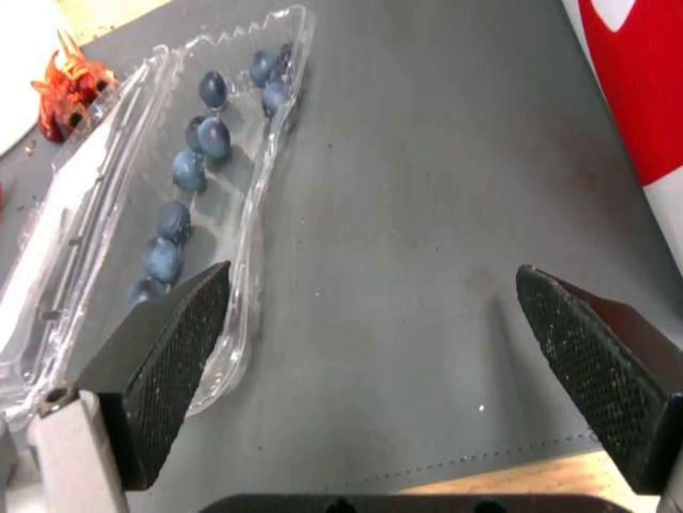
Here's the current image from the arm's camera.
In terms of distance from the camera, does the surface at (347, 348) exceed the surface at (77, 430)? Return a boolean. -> true
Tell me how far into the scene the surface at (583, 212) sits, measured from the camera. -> 141mm
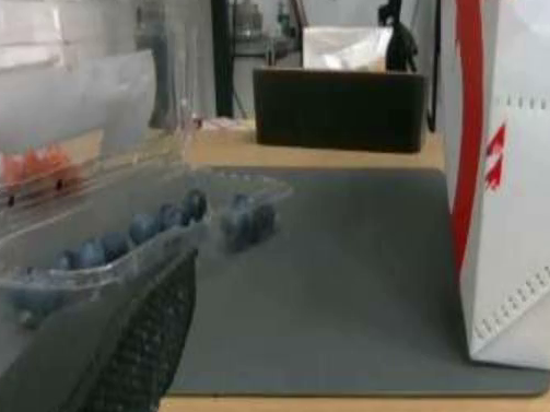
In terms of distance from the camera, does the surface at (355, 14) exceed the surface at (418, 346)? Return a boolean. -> true
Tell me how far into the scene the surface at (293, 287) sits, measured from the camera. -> 337mm
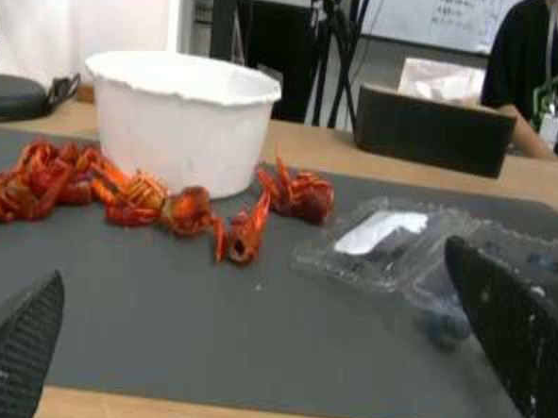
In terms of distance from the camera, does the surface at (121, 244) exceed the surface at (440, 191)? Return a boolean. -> false
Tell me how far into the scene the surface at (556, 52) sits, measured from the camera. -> 1981mm
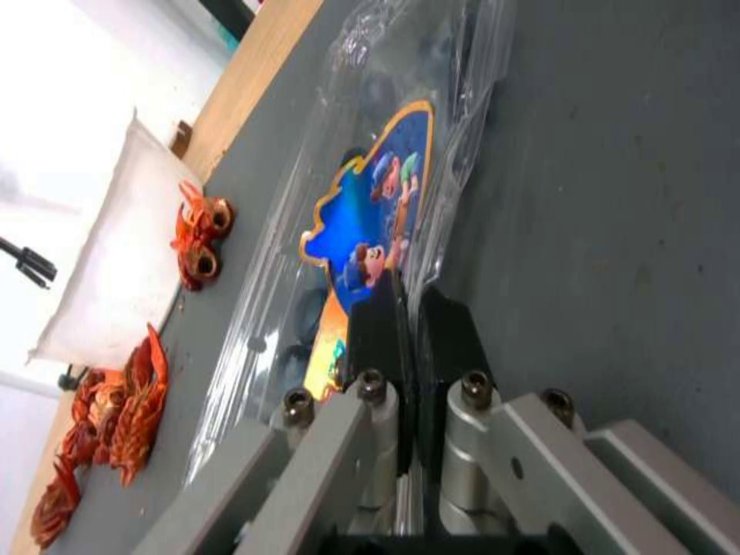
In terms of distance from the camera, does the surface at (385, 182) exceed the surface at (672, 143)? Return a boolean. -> true
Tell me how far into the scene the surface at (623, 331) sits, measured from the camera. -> 93mm
